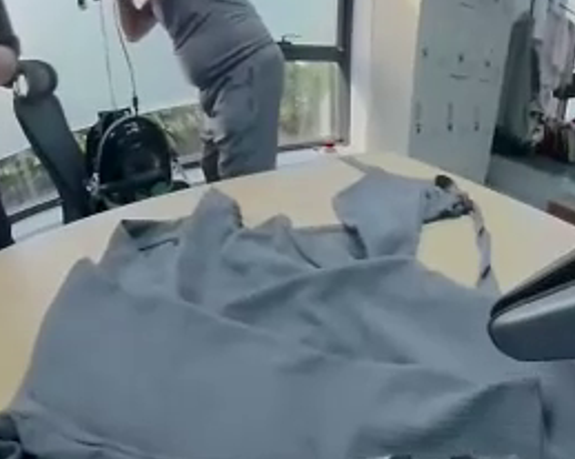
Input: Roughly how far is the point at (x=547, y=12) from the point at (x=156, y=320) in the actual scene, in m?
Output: Straight line: 3.390 m.
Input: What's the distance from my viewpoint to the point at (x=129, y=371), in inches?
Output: About 10.2 in from the camera.
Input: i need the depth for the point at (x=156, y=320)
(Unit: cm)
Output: Roughly 30.3 cm from the viewpoint.
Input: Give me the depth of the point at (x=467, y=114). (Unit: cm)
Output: 200.6 cm, roughly.
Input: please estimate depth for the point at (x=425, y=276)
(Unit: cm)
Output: Looks like 29.3 cm.
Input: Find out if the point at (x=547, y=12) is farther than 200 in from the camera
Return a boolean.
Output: False
